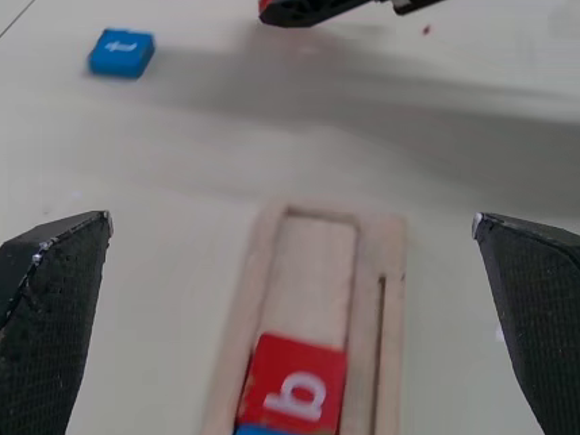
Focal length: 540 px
the point at (299, 134) depth:
26 centimeters
the point at (487, 197) distance from the point at (226, 341):
13 centimeters
depth of the point at (261, 174):
24 centimeters
the point at (237, 249) distance from lens:
22 centimeters
